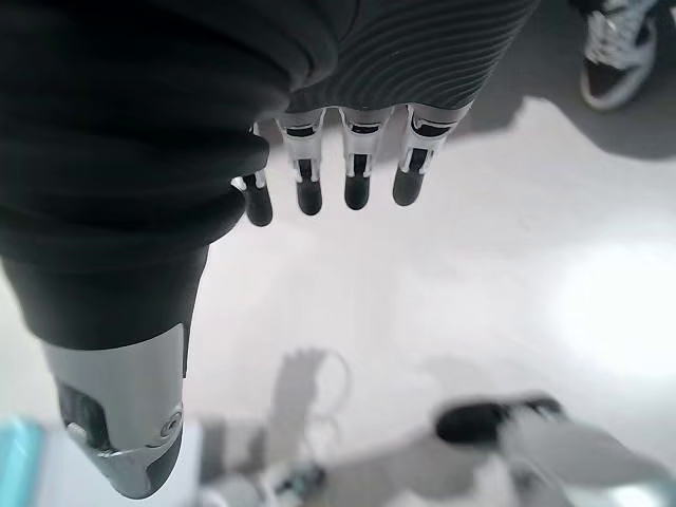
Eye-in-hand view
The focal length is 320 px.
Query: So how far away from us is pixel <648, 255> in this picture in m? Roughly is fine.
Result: 0.47 meters
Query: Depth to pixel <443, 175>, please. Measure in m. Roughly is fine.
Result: 0.63 meters
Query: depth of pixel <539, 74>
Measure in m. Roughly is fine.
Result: 0.59 meters
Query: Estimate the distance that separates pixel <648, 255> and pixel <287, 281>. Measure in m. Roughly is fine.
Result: 0.63 meters
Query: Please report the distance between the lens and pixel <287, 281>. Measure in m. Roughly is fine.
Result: 0.74 meters
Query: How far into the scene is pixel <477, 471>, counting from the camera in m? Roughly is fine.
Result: 0.51 meters
